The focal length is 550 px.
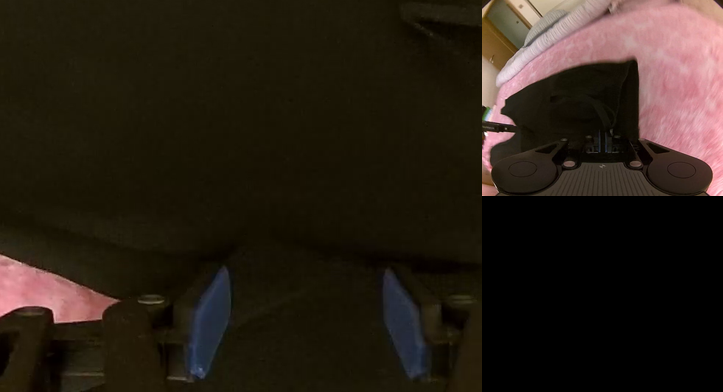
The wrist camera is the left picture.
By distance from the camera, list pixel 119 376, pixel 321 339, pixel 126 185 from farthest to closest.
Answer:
1. pixel 126 185
2. pixel 321 339
3. pixel 119 376

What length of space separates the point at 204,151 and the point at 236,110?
0.84 inches

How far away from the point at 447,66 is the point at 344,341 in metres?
0.128

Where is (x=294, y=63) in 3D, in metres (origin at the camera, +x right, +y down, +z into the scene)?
(0.022, -0.056, 0.228)

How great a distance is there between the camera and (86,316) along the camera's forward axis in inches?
8.08

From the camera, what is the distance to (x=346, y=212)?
210mm

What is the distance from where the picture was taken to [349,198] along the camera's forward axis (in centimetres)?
21.2

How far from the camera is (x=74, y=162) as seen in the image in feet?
0.703

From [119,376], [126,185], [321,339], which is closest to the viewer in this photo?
[119,376]

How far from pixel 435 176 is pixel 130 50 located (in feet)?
0.450

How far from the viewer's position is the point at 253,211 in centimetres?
21.0

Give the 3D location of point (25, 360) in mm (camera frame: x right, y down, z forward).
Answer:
(-35, 27, 83)

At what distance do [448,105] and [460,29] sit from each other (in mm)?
41

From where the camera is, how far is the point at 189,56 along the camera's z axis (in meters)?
0.227

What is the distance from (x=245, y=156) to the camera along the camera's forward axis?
8.51 inches

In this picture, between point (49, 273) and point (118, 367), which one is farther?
point (49, 273)

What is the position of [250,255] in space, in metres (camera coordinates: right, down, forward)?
(0.003, 0.022, 0.203)

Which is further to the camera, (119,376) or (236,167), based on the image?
(236,167)

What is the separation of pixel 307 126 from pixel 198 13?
70 mm

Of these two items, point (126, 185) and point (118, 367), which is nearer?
point (118, 367)

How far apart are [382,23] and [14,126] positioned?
0.546 ft

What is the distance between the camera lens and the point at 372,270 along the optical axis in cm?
20.2

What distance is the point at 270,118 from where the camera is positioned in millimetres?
221
